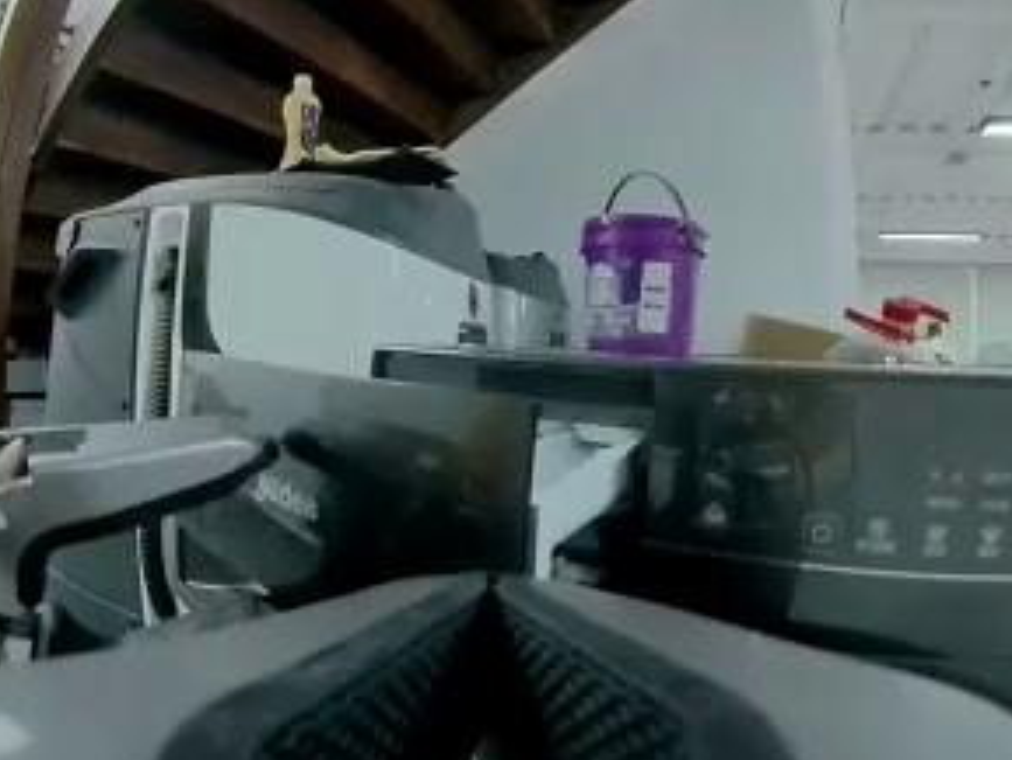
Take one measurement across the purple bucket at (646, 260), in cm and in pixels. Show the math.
True size ~ 14.5 cm
Edges: (586, 264), (702, 264)
Size in the image = 702 - 586 = 116 px
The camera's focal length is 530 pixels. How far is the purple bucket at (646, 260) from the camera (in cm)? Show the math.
Depth = focal length * true size / size in the image = 530 * 14.5 / 116 = 66.2 cm
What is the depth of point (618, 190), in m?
1.678
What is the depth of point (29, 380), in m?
1.276
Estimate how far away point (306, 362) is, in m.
0.591
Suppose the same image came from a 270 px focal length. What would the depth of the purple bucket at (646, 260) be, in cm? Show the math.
Depth = focal length * true size / size in the image = 270 * 14.5 / 116 = 33.8 cm
